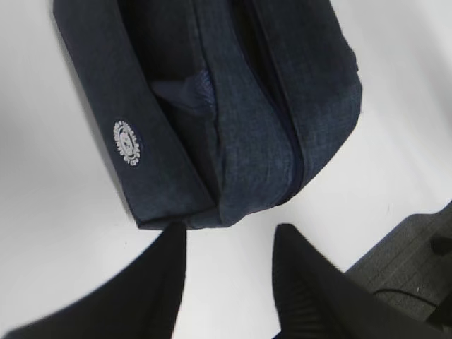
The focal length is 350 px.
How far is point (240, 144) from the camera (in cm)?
17.4
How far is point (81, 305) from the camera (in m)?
0.068
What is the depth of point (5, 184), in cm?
29.7
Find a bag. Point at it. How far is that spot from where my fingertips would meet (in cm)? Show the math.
Where the fingertips would meet: pixel (233, 249), depth ≈ 12.0 cm
Bag: pixel (224, 102), depth ≈ 17.2 cm
Forward = object depth - fingertip depth = 17.2 - 12.0 = 5.2 cm
Right of the fingertips ≈ -0.3 cm
Down from the fingertips ≈ -5.9 cm
Straight-line distance = √(forward² + right² + down²) = √(5.2² + (-0.3)² + (-5.9)²) = 7.9 cm
